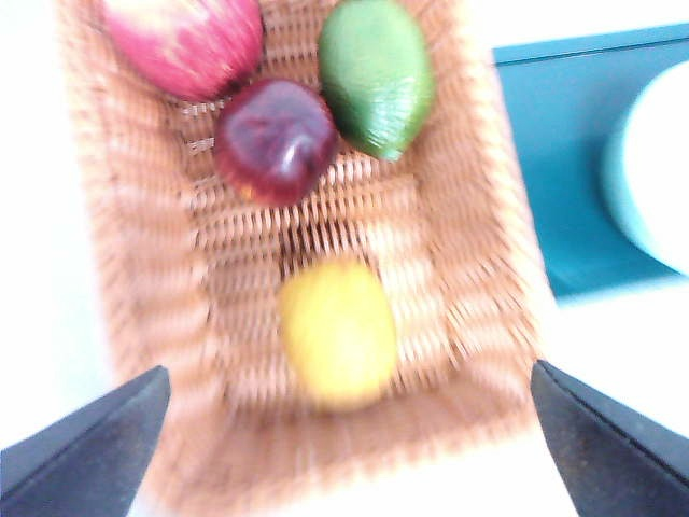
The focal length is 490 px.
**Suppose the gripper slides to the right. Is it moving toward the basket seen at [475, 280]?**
Yes

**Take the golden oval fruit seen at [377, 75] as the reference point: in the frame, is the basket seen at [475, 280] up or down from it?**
down

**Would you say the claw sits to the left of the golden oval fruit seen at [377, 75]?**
Yes

